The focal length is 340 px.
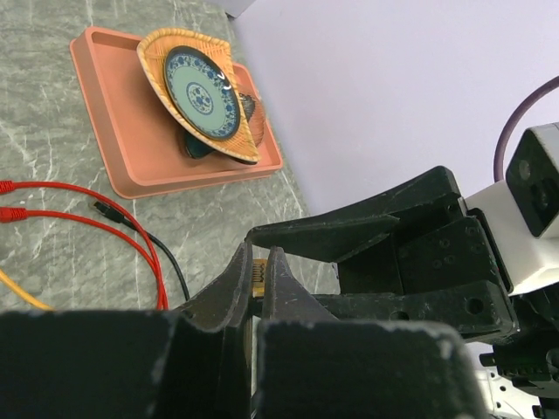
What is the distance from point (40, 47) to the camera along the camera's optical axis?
420 millimetres

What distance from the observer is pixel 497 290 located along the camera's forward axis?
0.152 meters

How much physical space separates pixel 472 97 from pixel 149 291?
0.619 m

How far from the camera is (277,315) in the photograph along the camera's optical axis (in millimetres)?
76

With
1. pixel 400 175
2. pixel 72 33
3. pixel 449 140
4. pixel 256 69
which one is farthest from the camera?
pixel 256 69

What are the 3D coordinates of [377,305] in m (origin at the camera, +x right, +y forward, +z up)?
(0.048, 0.166, -0.045)

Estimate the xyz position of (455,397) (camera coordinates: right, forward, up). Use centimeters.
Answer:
(1.5, 2.9, -1.6)

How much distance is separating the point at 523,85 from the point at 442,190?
1.763ft

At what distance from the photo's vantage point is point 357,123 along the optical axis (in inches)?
28.48

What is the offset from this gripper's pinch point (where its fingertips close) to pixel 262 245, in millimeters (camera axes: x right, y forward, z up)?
(-4, 61, -3)

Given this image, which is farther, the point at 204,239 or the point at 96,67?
the point at 204,239

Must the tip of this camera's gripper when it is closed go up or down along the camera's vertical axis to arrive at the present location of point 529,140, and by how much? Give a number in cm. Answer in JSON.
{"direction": "up", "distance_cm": 5.1}

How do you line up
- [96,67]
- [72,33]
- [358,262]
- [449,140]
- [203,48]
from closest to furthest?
1. [358,262]
2. [96,67]
3. [72,33]
4. [203,48]
5. [449,140]

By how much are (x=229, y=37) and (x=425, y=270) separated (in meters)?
0.729

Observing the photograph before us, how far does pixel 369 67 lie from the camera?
680 mm

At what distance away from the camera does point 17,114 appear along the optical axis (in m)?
0.378

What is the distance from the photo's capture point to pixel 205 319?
0.071 metres

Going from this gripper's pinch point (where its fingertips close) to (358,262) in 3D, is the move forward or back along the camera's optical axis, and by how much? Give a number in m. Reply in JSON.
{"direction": "forward", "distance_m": 0.074}

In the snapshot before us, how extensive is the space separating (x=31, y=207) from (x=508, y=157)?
2.345ft

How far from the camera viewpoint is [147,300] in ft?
1.411

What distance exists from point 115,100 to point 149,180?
11.8cm

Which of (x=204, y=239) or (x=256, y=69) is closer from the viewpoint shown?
(x=204, y=239)

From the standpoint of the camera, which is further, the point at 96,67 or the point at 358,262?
the point at 96,67

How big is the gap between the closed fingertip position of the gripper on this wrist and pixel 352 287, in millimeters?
97

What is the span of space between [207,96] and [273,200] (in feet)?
0.807

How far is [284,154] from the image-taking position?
30.87 inches

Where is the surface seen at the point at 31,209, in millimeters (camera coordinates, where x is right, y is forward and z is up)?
(-262, 360, 2)
